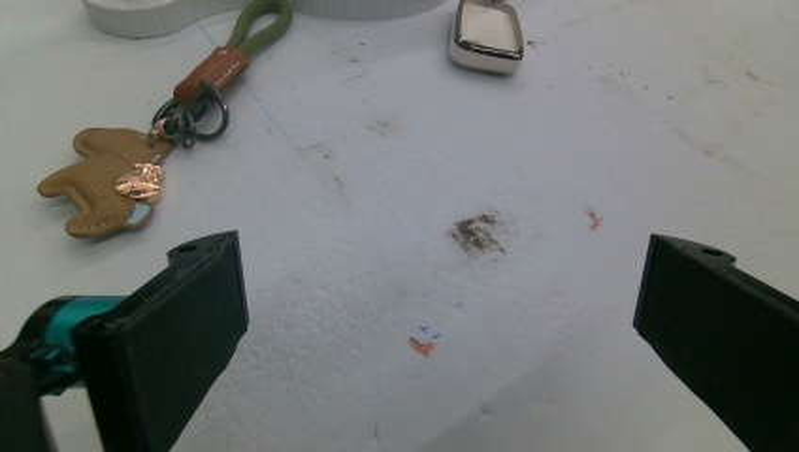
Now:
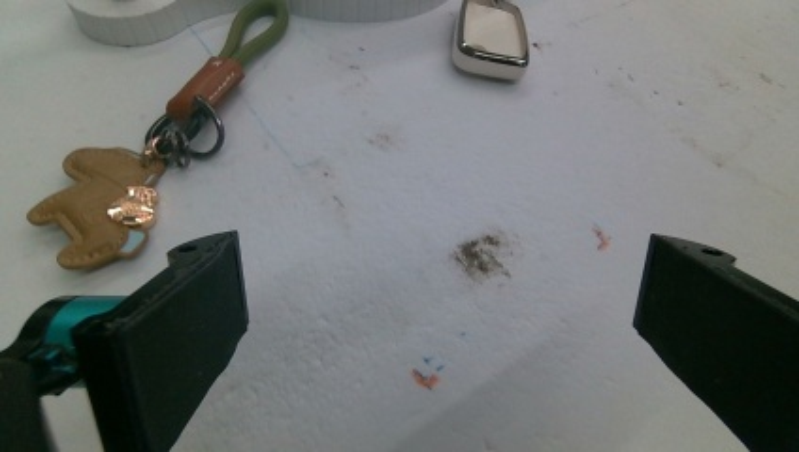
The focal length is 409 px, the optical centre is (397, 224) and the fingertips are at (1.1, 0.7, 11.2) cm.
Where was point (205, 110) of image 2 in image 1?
[211, 94]
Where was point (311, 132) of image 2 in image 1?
[313, 118]
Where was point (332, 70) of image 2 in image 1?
[334, 63]
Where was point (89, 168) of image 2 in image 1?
[98, 146]
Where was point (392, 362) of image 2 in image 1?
[390, 330]
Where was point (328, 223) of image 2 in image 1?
[329, 201]
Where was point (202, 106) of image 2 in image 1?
[209, 90]
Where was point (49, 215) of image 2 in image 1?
[59, 188]
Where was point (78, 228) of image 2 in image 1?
[86, 200]
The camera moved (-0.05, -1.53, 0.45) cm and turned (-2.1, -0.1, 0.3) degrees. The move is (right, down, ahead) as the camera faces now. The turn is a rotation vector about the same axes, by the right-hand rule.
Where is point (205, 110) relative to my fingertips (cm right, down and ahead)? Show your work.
Match in image 1: (211, 94)
Lens distortion: small
With the camera's turn undone = (211, 94) rotated by (2.1, 0.1, -0.3) degrees = (209, 78)
Disparity in y = 78 − 110 = -32 px
Pixels from centre = 78 − 224 = -146 px
Depth = (focal length × move down − pixels from centre × move ahead) ÷ disparity = (409 × (-1.53) − (-146) × 0.45) ÷ (-32) = (-625.77 − (-65.7)) ÷ (-32) = -560.07 ÷ (-32) = 17.5 cm
Right of the camera = (x − centre x) × depth ÷ focal length = (205 − 397) × 17.5 ÷ 409 = -8.2 cm
Down from the camera = (y − centre y) × depth ÷ focal length = (110 − 224) × 17.5 ÷ 409 = -4.9 cm
Offset = (right, down, depth) − fingertips = (-8.2, -4.9, 17.5) − (1.1, 0.7, 11.2) = (-9.3, -5.6, 6.3) cm
Would the fingertips close on that exact spot? no
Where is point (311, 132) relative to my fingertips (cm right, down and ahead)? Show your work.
Match in image 1: (313, 118)
Lens distortion: small
With the camera's turn undone = (313, 118) rotated by (2.1, 0.1, -0.3) degrees = (312, 102)
Disparity in y = 102 − 132 = -30 px
Pixels from centre = 102 − 224 = -122 px
Depth = (focal length × move down − pixels from centre × move ahead) ÷ disparity = (409 × (-1.53) − (-122) × 0.45) ÷ (-30) = (-625.77 − (-54.9)) ÷ (-30) = -570.87 ÷ (-30) = 19.0 cm
Right of the camera = (x − centre x) × depth ÷ focal length = (311 − 397) × 19.0 ÷ 409 = -4.0 cm
Down from the camera = (y − centre y) × depth ÷ focal length = (132 − 224) × 19.0 ÷ 409 = -4.3 cm
Offset = (right, down, depth) − fingertips = (-4.0, -4.3, 19.0) − (1.1, 0.7, 11.2) = (-5.1, -5.0, 7.8) cm
Would the fingertips close on that exact spot? no
